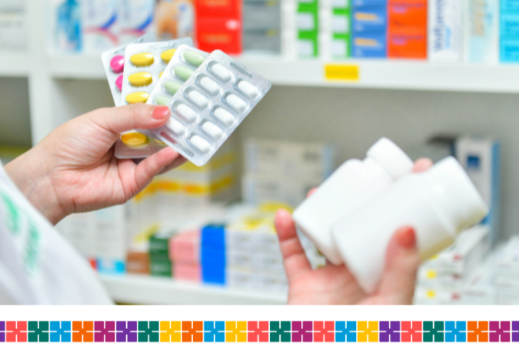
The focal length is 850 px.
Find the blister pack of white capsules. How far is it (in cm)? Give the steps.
Position in the image: (208, 101)
Opposite edges: (180, 153), (231, 57)
Apparent size = √((231 − 180)² + (153 − 57)²) = 109 px
Real size ≈ 8.3 cm
Distance from the camera = focal length × real size / apparent size = 850 × 8.3 / 109 = 64.7 cm
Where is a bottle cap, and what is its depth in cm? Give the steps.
Position in the image: (455, 194)
Opposite edges: (436, 163), (474, 224)
Apparent size = √((474 − 436)² + (224 − 163)²) = 72 px
Real size ≈ 4.4 cm
Distance from the camera = focal length × real size / apparent size = 850 × 4.4 / 72 = 51.9 cm
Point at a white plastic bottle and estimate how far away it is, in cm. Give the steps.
Position in the image: (413, 209)
Opposite edges: (341, 256), (473, 184)
Apparent size = √((473 − 341)² + (256 − 184)²) = 150 px
Real size ≈ 9.3 cm
Distance from the camera = focal length × real size / apparent size = 850 × 9.3 / 150 = 52.7 cm
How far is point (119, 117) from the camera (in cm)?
62.7
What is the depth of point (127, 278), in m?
0.91
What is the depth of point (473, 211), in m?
0.52
